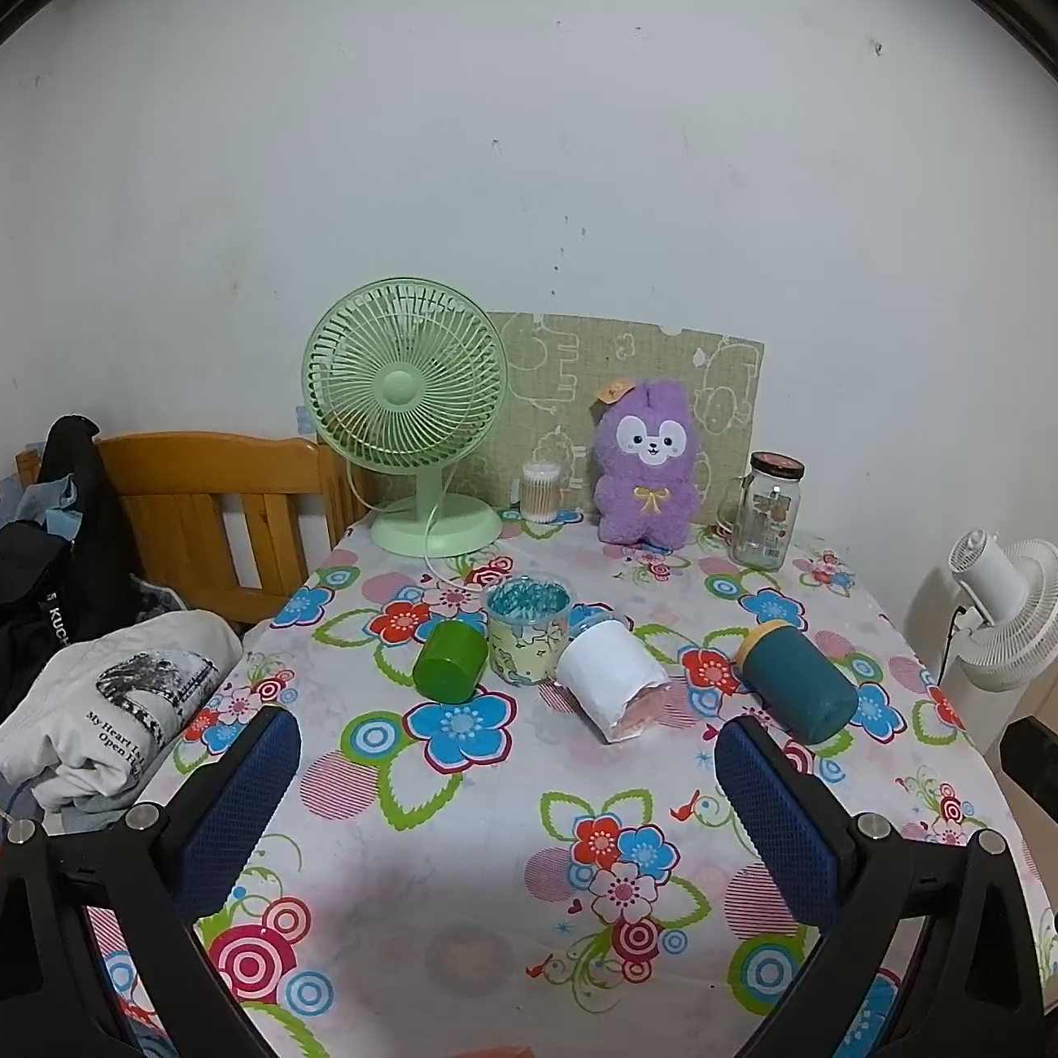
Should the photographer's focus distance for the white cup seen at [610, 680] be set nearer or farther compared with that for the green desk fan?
Nearer
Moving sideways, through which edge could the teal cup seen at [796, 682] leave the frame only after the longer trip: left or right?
Left
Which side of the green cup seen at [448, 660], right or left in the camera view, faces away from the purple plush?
Left
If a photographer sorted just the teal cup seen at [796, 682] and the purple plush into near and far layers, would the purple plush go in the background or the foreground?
The background
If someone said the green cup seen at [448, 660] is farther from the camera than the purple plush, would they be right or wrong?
Wrong
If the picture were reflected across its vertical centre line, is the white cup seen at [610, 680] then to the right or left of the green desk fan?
Left
